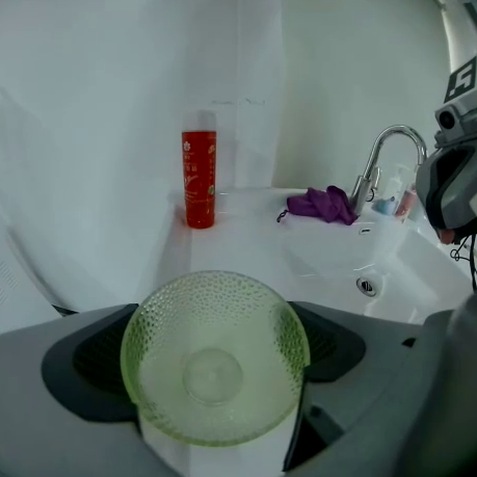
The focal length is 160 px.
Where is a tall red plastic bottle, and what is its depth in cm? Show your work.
Pixel: (197, 182)
Edges: (183, 169), (214, 169)
Span in the image = 214 − 183 = 31 px
True span ≈ 5.3 cm
Depth = focal length × true span ÷ span in the image = 160 × 5.3 ÷ 31 = 27.4 cm
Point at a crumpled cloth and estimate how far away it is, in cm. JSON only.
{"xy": [322, 204], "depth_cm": 33.3}
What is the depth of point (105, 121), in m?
0.276
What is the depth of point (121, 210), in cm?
39.5
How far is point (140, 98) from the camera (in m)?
0.262
